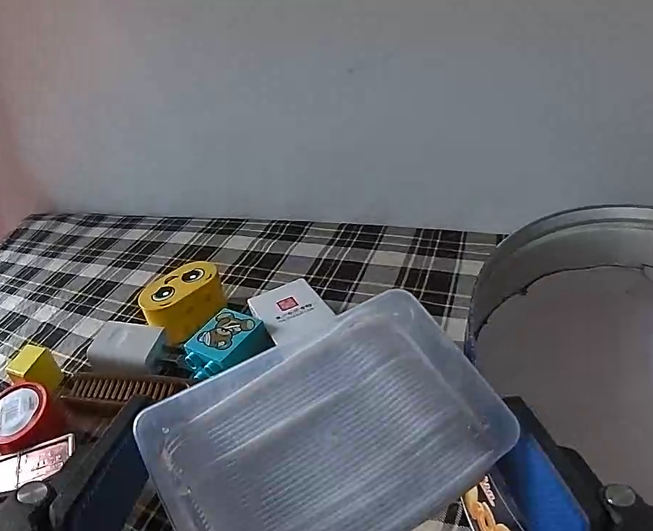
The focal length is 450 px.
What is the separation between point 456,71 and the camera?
0.298 metres

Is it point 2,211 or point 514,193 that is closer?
point 514,193

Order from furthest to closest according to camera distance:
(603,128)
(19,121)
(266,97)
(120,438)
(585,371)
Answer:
(19,121)
(266,97)
(603,128)
(585,371)
(120,438)

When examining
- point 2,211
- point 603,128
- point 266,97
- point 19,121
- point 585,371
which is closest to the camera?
point 585,371

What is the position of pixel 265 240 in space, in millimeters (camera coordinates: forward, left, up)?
(382, 53, 21)

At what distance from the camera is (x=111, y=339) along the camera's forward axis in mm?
255

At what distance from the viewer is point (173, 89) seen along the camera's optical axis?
1.196ft

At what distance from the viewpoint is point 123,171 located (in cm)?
42.5

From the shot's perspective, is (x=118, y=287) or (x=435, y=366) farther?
(x=118, y=287)

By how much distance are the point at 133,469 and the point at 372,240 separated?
0.975 feet

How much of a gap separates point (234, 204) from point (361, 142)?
5.42 inches

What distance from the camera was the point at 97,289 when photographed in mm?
355

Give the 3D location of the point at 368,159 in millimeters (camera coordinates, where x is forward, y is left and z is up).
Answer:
(353, -34, 87)

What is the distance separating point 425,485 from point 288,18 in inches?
13.16

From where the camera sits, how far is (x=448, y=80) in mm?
304

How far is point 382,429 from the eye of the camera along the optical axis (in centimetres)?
8.9

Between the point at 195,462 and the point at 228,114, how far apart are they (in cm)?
33.5

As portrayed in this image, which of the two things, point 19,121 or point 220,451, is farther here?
point 19,121

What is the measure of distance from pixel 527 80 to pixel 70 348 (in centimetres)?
39.9

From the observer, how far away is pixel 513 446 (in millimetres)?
85

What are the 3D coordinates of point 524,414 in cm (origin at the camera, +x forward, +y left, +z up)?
(8.9, -4.5, -3.4)

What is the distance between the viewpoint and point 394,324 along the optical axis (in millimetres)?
102

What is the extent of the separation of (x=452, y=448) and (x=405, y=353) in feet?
0.079
